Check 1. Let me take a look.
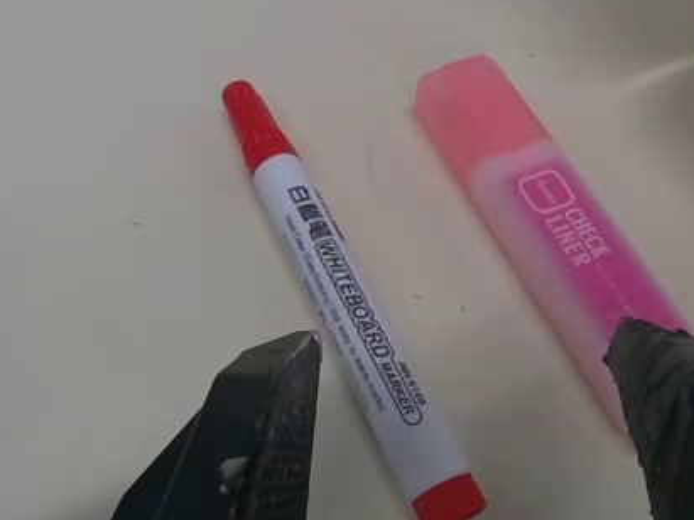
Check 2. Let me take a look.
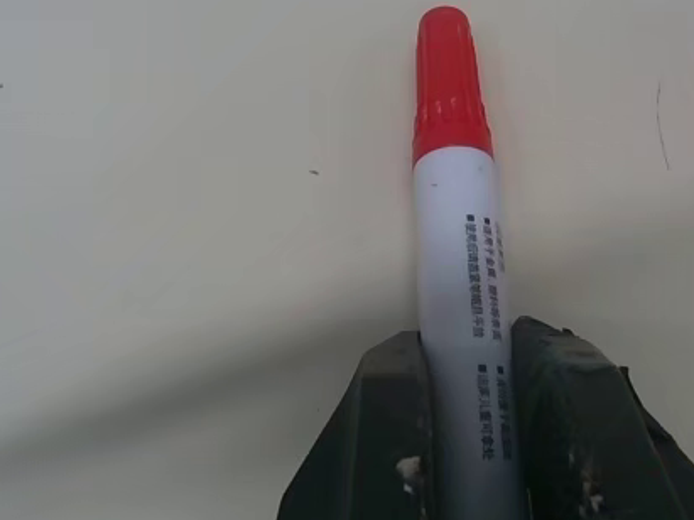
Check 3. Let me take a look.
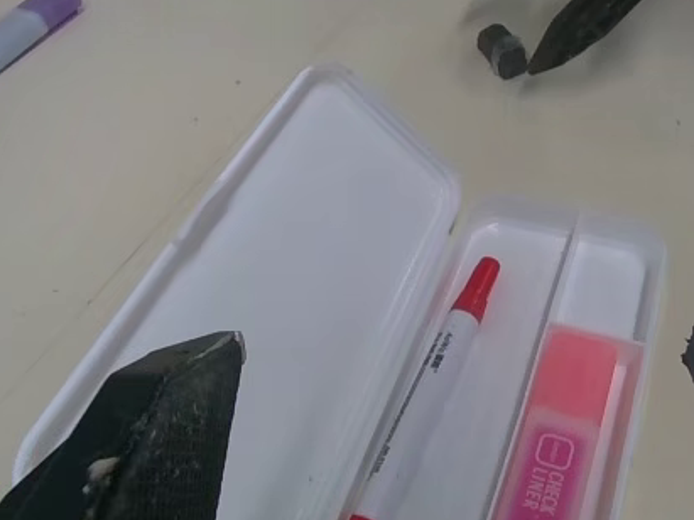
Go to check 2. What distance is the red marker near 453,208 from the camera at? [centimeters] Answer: 10.0 centimetres
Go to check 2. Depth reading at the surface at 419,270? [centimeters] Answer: 10.1 centimetres
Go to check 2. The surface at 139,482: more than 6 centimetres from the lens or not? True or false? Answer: true
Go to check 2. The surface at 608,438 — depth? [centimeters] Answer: 6.4 centimetres
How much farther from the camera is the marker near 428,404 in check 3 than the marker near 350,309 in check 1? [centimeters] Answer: 10.0 centimetres
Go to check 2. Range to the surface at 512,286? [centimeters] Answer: 10.3 centimetres
